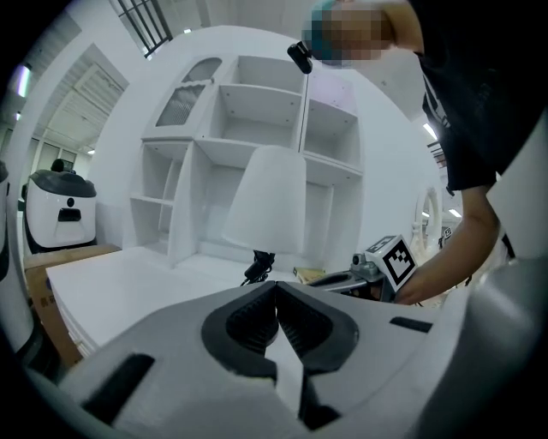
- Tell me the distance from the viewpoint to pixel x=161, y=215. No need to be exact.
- about 60 cm
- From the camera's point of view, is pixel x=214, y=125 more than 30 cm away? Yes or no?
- yes
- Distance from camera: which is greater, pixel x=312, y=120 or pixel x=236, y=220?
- pixel x=312, y=120
